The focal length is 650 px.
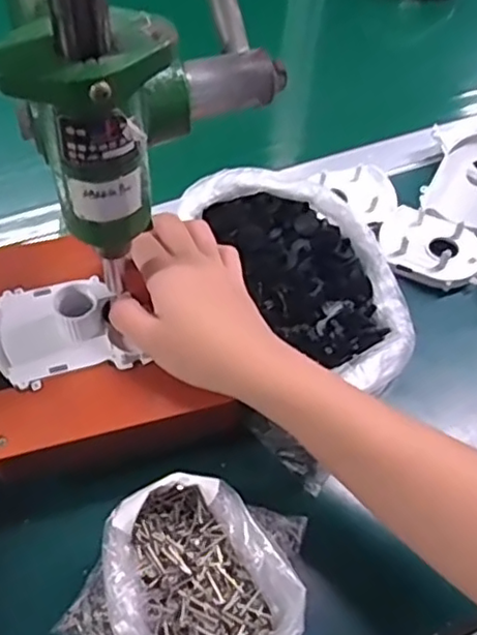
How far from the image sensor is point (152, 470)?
44.3cm

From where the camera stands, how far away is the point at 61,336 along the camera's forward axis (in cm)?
40.0

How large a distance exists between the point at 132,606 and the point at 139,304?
0.164 metres

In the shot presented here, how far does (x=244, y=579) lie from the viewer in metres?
0.359

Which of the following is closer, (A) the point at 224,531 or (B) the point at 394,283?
(A) the point at 224,531

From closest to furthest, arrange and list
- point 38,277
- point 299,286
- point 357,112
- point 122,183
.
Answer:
point 122,183 < point 38,277 < point 299,286 < point 357,112

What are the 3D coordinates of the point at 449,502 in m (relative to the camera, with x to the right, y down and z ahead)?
(0.110, 0.097, 0.344)

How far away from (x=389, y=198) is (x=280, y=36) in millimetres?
575

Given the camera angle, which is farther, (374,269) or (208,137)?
(208,137)

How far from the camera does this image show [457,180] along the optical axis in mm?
564

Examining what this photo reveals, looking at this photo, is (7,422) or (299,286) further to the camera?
(299,286)

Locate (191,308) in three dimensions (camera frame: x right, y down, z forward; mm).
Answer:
(-27, -5, 376)

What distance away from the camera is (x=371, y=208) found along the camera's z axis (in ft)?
1.820

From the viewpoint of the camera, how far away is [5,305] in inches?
16.09

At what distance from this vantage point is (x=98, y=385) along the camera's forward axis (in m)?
0.390

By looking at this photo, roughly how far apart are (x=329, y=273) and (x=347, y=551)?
0.691 ft

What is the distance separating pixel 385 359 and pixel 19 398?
24.6cm

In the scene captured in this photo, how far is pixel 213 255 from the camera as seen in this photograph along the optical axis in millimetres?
410

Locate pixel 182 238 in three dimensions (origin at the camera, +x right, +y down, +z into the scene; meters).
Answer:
(-0.035, -0.049, 0.405)

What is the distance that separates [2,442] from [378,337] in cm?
27.2

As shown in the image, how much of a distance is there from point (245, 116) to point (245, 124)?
0.018 metres

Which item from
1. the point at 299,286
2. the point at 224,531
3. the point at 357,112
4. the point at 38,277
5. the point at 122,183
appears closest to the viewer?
the point at 122,183

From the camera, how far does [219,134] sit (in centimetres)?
112.8
